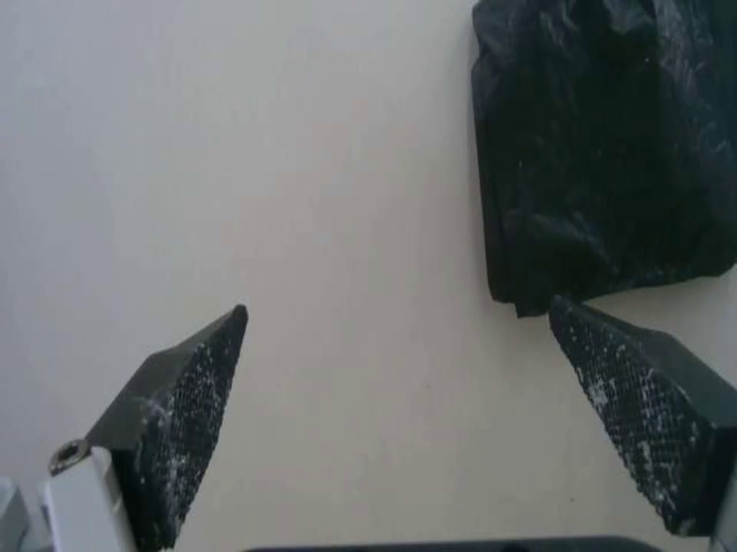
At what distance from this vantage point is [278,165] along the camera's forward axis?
475mm

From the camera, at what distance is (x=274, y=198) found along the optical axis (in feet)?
1.585

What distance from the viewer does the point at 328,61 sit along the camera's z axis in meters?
0.449

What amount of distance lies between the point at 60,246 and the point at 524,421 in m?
0.667

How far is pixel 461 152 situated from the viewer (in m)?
0.460

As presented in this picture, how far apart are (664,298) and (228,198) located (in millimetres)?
574

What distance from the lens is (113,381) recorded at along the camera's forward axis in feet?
1.778

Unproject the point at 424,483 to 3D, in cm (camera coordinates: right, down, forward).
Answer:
(8.3, 22.1, 54.2)

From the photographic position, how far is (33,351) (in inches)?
21.29

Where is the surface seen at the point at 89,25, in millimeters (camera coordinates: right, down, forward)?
(-345, -238, 458)

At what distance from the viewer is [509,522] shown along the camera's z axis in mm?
546

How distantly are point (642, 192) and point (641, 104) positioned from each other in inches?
2.95

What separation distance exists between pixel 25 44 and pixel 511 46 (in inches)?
23.45

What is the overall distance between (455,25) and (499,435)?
0.404m

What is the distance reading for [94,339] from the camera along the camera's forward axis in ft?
1.747

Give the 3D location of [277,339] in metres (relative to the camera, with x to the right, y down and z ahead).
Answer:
(-0.124, 0.061, 0.516)

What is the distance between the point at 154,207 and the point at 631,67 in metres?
0.583

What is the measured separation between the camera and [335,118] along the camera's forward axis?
0.460 m
